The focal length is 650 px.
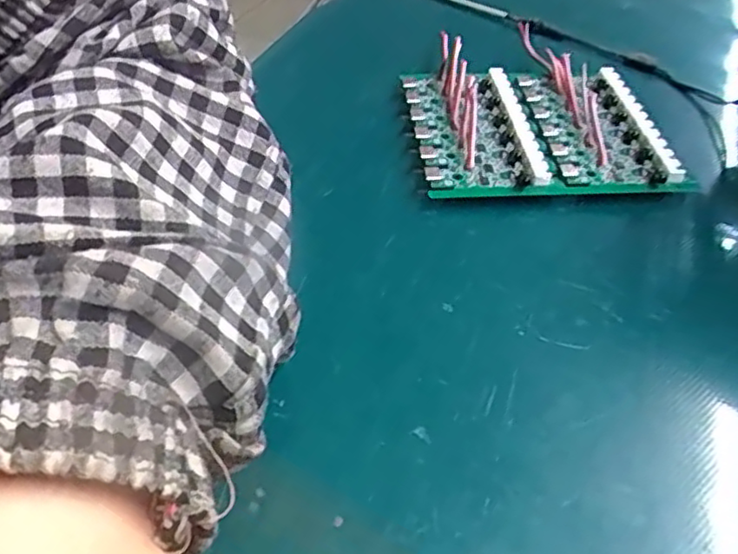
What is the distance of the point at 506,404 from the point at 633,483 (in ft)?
0.151

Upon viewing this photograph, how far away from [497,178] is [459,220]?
0.028 metres

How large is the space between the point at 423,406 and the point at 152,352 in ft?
0.340

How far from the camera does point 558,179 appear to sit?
0.993 feet

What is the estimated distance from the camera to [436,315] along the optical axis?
0.838 ft

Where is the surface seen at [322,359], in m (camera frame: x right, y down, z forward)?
(-0.017, 0.030, 0.237)

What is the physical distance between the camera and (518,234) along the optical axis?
11.35 inches

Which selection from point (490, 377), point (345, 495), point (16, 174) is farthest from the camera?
point (490, 377)

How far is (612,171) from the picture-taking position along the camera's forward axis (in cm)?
30.8

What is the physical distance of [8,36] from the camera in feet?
0.726

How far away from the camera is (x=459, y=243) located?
0.285 m

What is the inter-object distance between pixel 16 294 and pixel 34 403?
2.9cm

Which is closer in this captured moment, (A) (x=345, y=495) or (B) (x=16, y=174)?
(B) (x=16, y=174)

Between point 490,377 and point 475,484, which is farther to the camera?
point 490,377

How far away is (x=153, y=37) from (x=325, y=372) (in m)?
0.134

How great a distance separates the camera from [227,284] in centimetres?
17.0

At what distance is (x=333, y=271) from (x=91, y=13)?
0.127 metres

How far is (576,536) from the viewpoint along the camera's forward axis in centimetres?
19.5

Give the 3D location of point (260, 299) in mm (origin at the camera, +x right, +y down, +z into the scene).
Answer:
(-31, 6, 183)

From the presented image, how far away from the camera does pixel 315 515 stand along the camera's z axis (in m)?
0.196

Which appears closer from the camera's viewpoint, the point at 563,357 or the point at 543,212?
the point at 563,357

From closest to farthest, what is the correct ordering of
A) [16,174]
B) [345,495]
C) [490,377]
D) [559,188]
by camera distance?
[16,174], [345,495], [490,377], [559,188]

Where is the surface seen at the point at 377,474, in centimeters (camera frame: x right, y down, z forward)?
(0.3, 6.2, 20.6)
